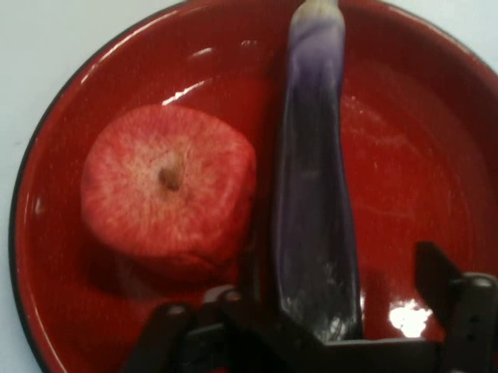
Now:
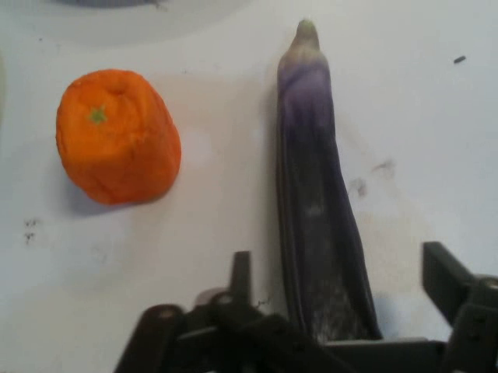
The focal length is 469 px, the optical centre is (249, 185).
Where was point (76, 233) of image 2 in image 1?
out of view
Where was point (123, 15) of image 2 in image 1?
out of view
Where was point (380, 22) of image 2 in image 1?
out of view
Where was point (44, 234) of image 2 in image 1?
out of view
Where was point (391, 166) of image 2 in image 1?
out of view
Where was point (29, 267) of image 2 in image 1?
out of view
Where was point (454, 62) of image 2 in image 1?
out of view
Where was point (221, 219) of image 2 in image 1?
out of view
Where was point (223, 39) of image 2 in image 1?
out of view
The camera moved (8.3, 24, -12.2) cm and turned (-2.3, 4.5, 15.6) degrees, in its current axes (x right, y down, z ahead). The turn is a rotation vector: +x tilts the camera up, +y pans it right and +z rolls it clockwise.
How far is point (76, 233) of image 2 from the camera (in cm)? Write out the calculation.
Same point in image 1: out of view, so can't triangulate
Depth ≈ 25.1 cm
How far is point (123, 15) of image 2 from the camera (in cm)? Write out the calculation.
Same point in image 1: out of view, so can't triangulate
Depth ≈ 31.1 cm
